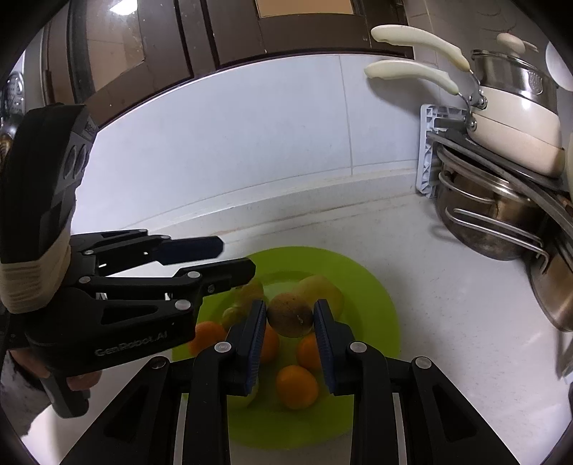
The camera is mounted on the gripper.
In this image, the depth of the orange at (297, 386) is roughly 13.4 centimetres.
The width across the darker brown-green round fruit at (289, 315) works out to 2.7 centimetres.
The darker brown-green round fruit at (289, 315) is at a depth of 11.4 centimetres.
